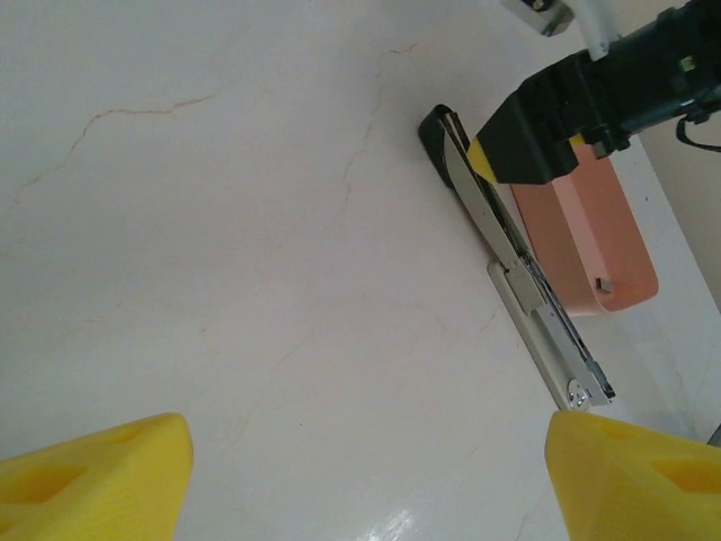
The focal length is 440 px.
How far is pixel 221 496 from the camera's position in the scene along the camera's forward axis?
21.5 centimetres

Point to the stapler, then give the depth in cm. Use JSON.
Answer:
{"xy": [518, 272], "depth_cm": 35.2}

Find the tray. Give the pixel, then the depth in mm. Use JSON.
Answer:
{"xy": [586, 237], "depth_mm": 473}

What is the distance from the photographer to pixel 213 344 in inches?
9.22

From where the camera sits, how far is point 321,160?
1.018 ft

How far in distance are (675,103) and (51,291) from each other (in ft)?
1.097

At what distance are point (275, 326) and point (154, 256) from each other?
75 millimetres

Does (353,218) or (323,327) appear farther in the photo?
(353,218)

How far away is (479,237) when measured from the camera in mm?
378

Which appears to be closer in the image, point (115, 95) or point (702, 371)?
point (115, 95)

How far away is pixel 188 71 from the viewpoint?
0.274 metres

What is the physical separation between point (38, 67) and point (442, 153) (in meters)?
0.271

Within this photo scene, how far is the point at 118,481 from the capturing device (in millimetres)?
69

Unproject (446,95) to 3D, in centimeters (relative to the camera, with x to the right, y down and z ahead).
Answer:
(8.0, -16.4, 41.5)

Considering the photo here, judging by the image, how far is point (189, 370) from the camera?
224 millimetres

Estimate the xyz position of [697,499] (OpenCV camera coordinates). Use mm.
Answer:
(45, 31, 58)

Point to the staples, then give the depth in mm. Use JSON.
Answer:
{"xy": [605, 285], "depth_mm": 463}

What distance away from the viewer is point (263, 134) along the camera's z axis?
290mm

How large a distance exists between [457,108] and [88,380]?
1.209 ft

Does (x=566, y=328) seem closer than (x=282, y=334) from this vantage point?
No
